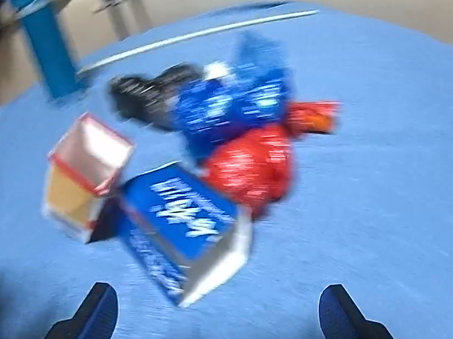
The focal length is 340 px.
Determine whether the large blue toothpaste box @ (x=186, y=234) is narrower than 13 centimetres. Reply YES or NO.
YES
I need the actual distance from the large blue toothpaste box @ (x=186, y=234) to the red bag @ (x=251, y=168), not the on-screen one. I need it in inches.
3 inches
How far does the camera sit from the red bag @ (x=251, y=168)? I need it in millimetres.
234 millimetres
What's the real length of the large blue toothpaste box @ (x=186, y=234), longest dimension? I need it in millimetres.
98 millimetres
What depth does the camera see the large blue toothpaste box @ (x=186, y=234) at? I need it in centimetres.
20 centimetres
